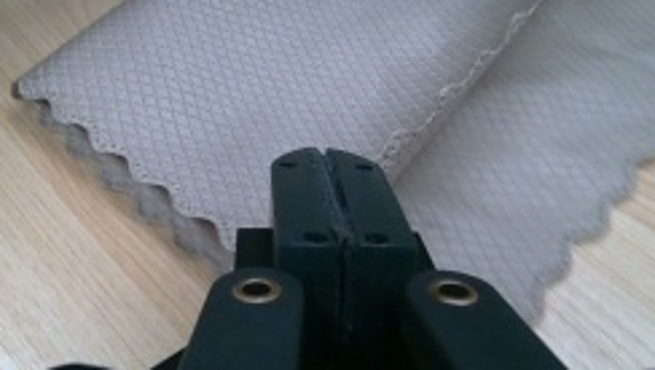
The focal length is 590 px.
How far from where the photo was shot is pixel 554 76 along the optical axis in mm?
161

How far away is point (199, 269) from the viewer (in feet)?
0.414

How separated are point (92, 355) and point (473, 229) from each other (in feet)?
0.268

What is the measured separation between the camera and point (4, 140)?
0.146 m

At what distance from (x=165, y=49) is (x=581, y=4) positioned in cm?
12.2

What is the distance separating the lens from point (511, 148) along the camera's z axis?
147mm

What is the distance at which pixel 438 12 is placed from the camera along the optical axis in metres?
0.172

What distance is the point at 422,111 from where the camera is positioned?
14.6 centimetres

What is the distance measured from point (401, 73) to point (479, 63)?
0.86 inches

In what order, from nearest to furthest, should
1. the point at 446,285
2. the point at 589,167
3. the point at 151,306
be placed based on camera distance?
the point at 446,285 < the point at 151,306 < the point at 589,167

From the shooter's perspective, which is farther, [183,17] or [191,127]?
[183,17]

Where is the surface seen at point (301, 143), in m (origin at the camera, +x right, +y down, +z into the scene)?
(-0.006, -0.010, 0.140)

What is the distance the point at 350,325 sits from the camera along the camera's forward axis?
80 mm

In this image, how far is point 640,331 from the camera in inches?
4.90

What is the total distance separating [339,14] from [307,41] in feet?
0.046

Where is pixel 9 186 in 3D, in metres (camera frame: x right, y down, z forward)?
(-0.079, 0.000, 0.138)

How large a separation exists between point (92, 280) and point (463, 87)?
0.340 feet

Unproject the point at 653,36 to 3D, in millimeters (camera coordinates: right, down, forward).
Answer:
(91, -42, 172)

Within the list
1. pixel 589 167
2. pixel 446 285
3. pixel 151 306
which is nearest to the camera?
pixel 446 285

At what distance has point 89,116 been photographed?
13.6cm

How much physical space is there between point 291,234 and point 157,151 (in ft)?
0.206

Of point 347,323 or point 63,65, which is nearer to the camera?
point 347,323
